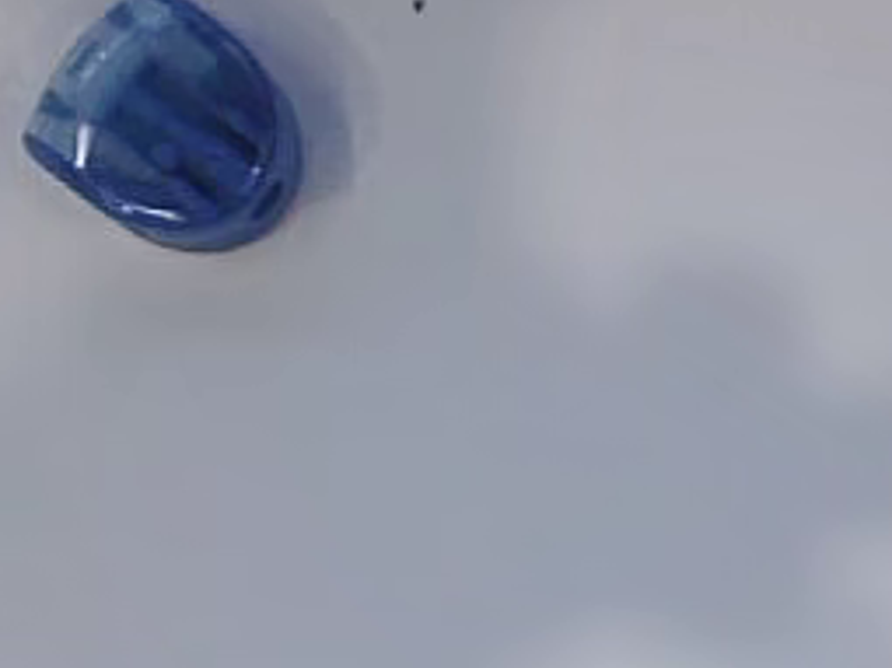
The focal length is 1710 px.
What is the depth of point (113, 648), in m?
0.292
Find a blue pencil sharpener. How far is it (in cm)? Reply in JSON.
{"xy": [162, 124], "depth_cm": 28.0}
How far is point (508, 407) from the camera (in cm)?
29.3
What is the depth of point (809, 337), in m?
0.293
